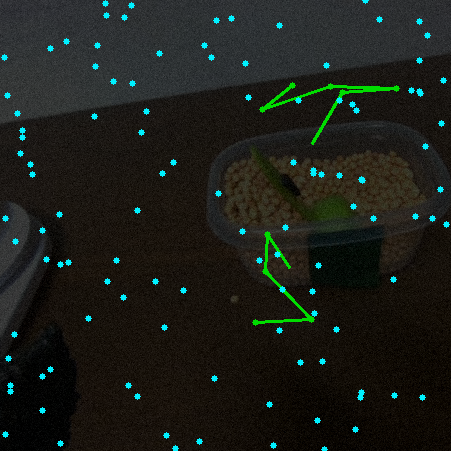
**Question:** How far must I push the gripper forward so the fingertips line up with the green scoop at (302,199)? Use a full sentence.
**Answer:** Along the gripper's pointing direction, the green scoop at (302,199) lies ahead of the fingertips by 19.2 centimetres.

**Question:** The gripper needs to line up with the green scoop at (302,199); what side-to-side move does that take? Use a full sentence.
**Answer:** The left-right offset of the green scoop at (302,199) with respect to the end effector is 2.3 centimetres right.

